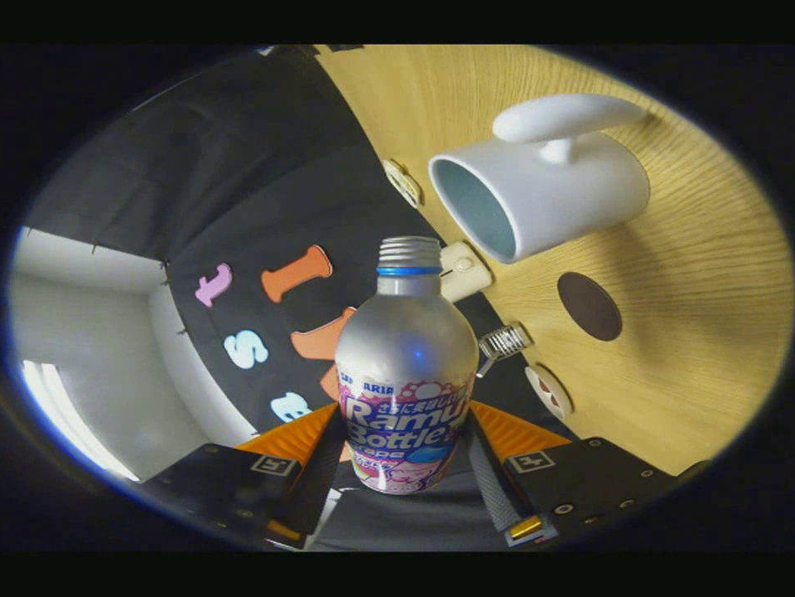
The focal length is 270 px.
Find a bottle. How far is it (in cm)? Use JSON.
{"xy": [407, 349], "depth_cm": 10.1}
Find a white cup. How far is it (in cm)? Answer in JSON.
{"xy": [542, 185], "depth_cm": 9.9}
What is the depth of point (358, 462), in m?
0.129
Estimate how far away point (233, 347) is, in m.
0.977
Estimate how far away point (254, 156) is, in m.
0.693
